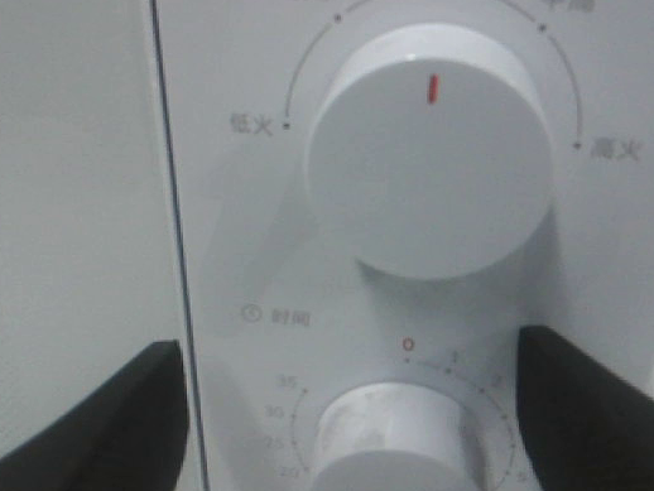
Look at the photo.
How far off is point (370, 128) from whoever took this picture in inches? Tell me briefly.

Depth: 3.5 in.

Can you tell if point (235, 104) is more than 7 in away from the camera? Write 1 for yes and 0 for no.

0

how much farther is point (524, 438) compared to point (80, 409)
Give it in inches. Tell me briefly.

Just about 0.9 in.

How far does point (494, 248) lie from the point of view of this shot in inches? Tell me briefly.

It's about 3.7 in away.

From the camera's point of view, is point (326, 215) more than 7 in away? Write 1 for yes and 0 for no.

0

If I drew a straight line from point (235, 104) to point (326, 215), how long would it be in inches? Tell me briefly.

Just about 1.1 in.

